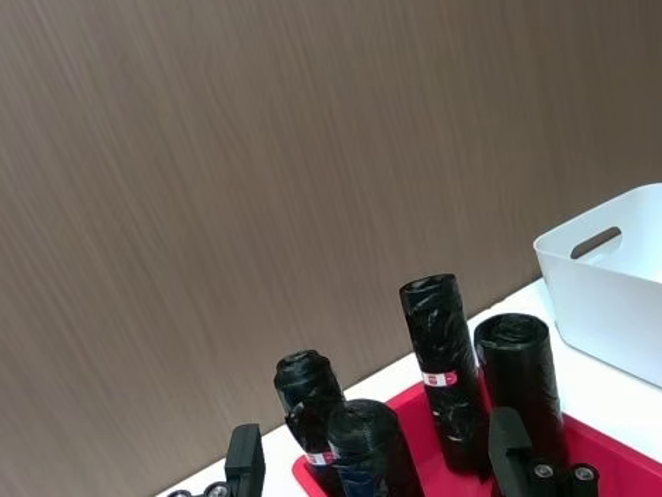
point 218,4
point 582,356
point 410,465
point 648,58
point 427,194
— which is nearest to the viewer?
point 410,465

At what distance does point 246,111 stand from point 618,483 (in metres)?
0.431

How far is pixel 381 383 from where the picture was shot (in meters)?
0.626

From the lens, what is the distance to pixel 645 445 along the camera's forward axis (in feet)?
1.400

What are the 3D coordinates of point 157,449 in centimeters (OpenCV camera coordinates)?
(-16.8, 19.5, 54.5)

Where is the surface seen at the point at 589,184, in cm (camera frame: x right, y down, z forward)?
(34.7, -8.6, 73.5)

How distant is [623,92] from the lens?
0.733 meters

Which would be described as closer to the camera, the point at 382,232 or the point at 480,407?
the point at 480,407

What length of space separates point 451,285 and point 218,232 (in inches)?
9.27

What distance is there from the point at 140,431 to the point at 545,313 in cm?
46.0

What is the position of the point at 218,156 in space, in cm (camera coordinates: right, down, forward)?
(-10.6, -8.7, 53.3)

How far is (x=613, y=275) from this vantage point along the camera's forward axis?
18.18 inches

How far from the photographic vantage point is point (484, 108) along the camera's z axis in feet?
2.114

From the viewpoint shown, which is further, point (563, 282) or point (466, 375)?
point (563, 282)

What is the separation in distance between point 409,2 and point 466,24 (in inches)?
2.98

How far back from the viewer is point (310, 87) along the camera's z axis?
558 millimetres

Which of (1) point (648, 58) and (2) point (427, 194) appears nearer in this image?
(2) point (427, 194)

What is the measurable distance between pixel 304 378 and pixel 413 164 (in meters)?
0.323

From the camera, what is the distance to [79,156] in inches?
19.12

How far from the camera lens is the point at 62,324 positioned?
49.7 centimetres

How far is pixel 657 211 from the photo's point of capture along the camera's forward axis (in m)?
0.599

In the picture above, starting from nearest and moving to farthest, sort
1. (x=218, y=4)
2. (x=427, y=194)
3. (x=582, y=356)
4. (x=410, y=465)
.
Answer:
(x=410, y=465), (x=218, y=4), (x=582, y=356), (x=427, y=194)

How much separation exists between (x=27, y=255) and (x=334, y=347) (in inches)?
12.19
